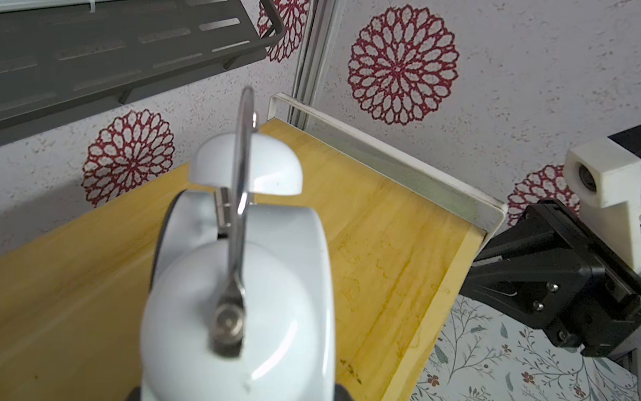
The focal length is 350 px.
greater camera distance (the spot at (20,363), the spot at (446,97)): spot at (446,97)
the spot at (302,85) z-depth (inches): 31.0
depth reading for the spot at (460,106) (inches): 28.6
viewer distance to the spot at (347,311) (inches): 7.8
